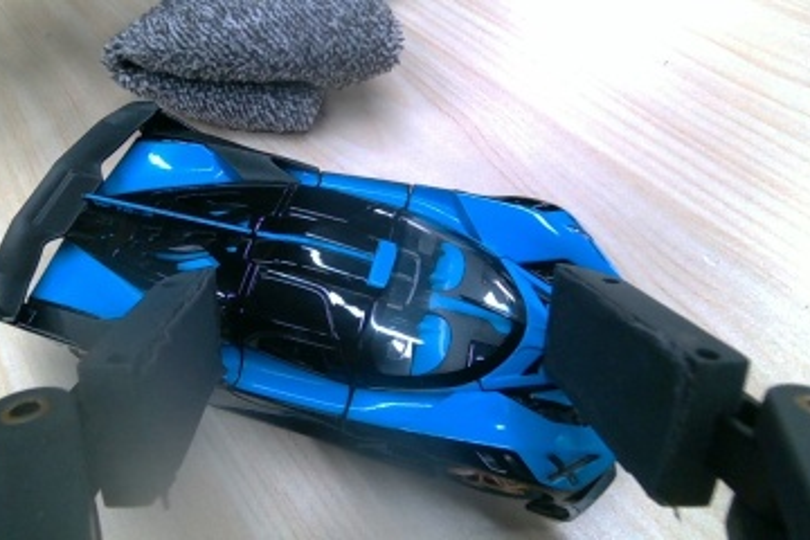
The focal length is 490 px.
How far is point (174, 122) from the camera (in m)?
0.135
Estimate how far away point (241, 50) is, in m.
0.145
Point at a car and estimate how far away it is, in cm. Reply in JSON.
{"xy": [336, 304], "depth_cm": 10.0}
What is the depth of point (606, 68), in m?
0.181
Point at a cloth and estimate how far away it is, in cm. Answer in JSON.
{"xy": [250, 57], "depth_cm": 14.6}
